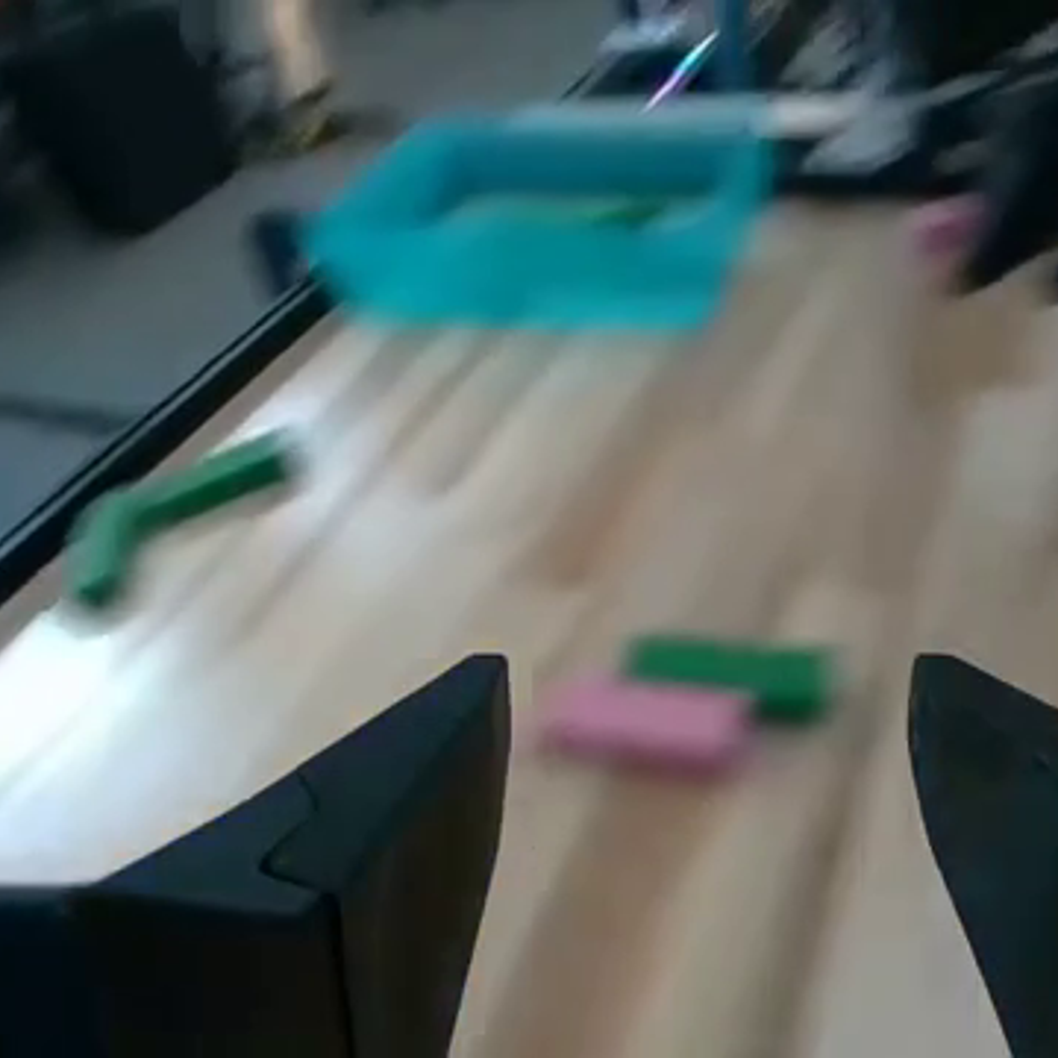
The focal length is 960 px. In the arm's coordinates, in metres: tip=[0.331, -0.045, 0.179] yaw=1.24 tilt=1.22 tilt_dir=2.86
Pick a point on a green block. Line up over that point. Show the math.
Green block: pixel (780, 674)
Going straight down, the gripper lands: below the picture
Error right in the picture ~ 0.015 m
Error up in the picture ~ 0.153 m
Picture right, in the arm's axes = (cos(yaw), sin(yaw)) = (cos(1.24), sin(1.24)) = (0.325, 0.946)
Picture up, in the arm's axes = (-sin(yaw), cos(yaw)) = (-0.946, 0.325)
Move = error right * picture right + error up * picture up = 0.015 * (0.325, 0.946) + 0.153 * (-0.946, 0.325) = (-0.140, 0.064) m
New position = tip + move = (0.331, -0.045) + (-0.140, 0.064) = (0.191, 0.019) m
Distance to move = sqrt((-0.140)**2 + 0.064**2) = 0.154 m
Lined up to begin with (within 0.02 m)? 0.154 >= 0.02, so no
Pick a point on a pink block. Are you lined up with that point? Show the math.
Pink block: pixel (656, 724)
Going straight down, the gripper lands: below the picture
Error right in the picture ~ -0.028 m
Error up in the picture ~ 0.137 m
Picture right, in the arm's axes = (cos(yaw), sin(yaw)) = (cos(1.24), sin(1.24)) = (0.325, 0.946)
Picture up, in the arm's axes = (-sin(yaw), cos(yaw)) = (-0.946, 0.325)
Move = error right * picture right + error up * picture up = -0.028 * (0.325, 0.946) + 0.137 * (-0.946, 0.325) = (-0.139, 0.018) m
New position = tip + move = (0.331, -0.045) + (-0.139, 0.018) = (0.192, -0.027) m
Distance to move = sqrt((-0.139)**2 + 0.018**2) = 0.140 m
Lined up (within 0.02 m)? 0.140 >= 0.02, so no
